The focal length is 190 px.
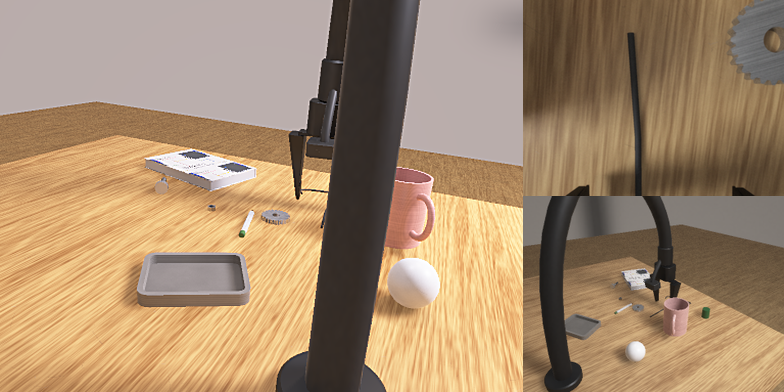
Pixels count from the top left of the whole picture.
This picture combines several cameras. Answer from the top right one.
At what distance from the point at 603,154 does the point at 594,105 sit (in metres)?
0.03

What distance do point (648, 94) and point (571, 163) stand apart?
0.206ft

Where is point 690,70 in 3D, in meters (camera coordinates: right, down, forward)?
(0.021, -0.016, 0.107)

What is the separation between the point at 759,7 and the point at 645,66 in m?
0.07

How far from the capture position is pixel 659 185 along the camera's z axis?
0.11m

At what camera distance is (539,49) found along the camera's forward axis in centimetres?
10.8

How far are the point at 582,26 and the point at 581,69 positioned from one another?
24mm

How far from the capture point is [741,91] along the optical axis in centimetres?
10.8

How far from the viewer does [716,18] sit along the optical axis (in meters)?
0.10

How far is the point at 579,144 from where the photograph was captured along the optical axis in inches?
4.42

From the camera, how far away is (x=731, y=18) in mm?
104

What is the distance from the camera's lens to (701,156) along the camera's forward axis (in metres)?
0.11

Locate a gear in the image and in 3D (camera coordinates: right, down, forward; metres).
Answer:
(752, 43), at (0.052, -0.029, 0.098)

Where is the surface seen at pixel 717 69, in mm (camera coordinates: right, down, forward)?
(37, -16, 107)

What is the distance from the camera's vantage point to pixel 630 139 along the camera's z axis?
111 millimetres
